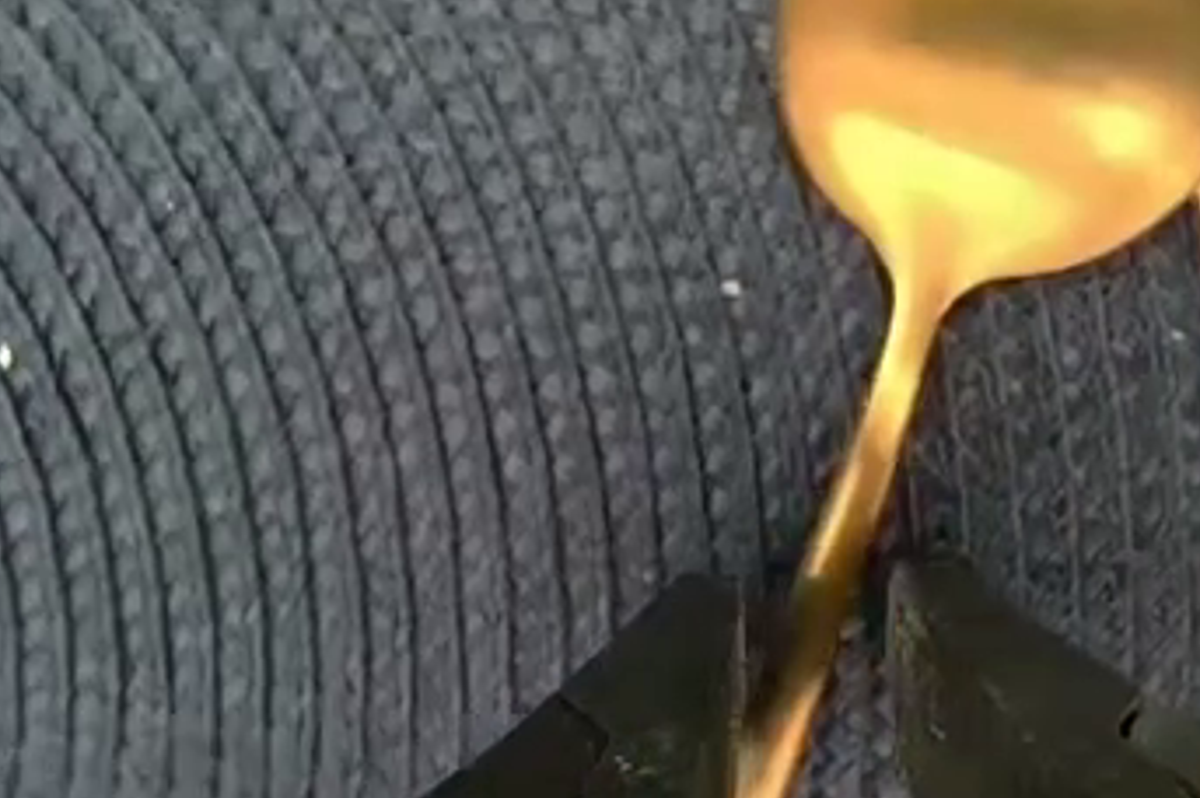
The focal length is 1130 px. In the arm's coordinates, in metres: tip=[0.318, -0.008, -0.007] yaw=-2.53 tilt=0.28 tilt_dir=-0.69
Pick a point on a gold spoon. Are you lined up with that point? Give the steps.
Gold spoon: pixel (988, 78)
Where the gripper would land: (828, 590)
Error right in the image: about 0.014 m
Error up in the image: about 0.048 m
Image right, in the arm's axes = (cos(yaw), sin(yaw)) = (cos(-2.53), sin(-2.53)) = (-0.819, -0.574)
Image up, in the arm's axes = (-sin(yaw), cos(yaw)) = (0.574, -0.819)
Move = error right * image right + error up * image up = 0.014 * (-0.819, -0.574) + 0.048 * (0.574, -0.819) = (0.016, -0.047) m
New position = tip + move = (0.318, -0.008) + (0.016, -0.047) = (0.334, -0.055) m
Distance to move = sqrt(0.016^2 + (-0.047)^2) = 0.050 m
Lined up (within 0.02 m)? 0.050 >= 0.02, so no
